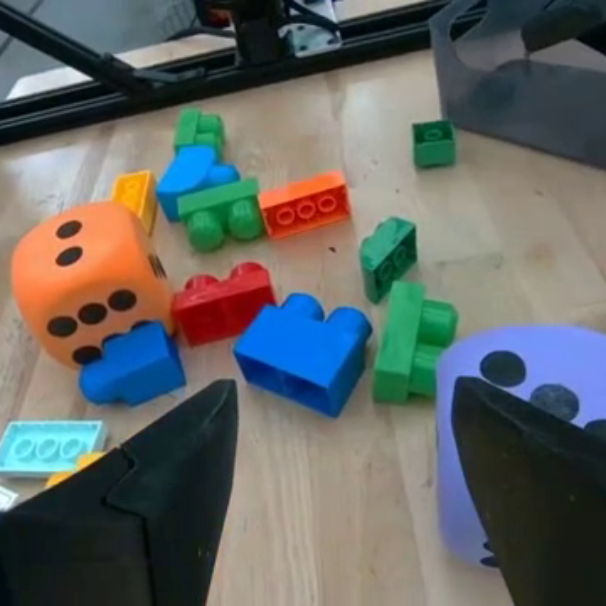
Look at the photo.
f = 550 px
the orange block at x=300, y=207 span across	4 cm
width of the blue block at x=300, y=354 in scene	7 cm
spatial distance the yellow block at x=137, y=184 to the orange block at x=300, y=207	15 cm
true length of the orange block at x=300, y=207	6 cm
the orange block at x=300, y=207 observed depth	40 cm
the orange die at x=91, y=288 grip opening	8 cm
